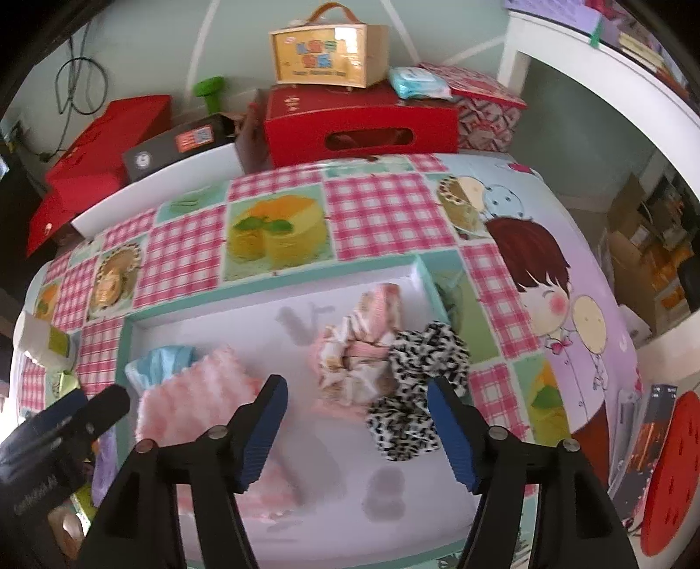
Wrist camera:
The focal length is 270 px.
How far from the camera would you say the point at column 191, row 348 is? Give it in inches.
Maybe 7.8 in.
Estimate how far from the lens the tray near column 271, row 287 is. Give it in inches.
About 8.6 in.
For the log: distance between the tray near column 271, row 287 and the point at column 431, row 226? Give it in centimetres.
Around 17.6 cm, point to point.
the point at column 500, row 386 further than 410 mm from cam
no
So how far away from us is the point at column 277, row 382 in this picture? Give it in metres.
It's roughly 0.108 m from the lens.
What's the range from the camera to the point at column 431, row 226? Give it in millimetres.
Depth: 271 mm.
